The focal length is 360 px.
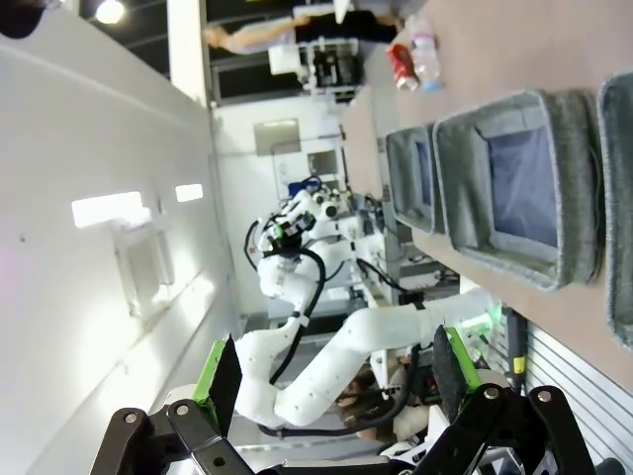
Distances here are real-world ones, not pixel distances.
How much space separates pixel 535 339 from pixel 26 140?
2.482 meters

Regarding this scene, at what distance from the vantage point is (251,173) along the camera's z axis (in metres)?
6.172

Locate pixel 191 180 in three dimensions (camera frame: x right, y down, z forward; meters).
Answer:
(-1.692, -0.917, 4.756)

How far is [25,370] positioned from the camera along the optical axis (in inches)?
54.59

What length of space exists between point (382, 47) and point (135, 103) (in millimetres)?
2778

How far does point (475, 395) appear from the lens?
9.5 cm

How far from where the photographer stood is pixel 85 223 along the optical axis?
87.20 inches

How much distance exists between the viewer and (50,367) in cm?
161.0

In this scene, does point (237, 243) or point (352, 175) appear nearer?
point (352, 175)

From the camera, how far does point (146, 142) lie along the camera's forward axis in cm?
337.4

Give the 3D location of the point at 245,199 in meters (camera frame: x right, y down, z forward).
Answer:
(-1.186, -0.829, 6.186)

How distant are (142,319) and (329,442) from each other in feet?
7.178

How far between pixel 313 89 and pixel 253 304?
3.696 meters

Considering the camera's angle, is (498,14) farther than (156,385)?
No

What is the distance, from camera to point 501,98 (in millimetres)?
351

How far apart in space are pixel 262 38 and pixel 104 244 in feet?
7.297

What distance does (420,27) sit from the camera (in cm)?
65.4

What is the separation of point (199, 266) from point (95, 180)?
7.935 feet

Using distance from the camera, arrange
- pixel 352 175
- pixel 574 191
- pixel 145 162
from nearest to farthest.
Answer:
1. pixel 574 191
2. pixel 352 175
3. pixel 145 162

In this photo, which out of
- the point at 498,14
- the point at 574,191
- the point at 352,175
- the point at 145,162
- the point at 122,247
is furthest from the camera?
the point at 145,162

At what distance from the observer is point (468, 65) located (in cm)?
54.7

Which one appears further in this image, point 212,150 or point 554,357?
point 212,150

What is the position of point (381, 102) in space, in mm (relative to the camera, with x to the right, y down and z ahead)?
(345, -744, 1746)
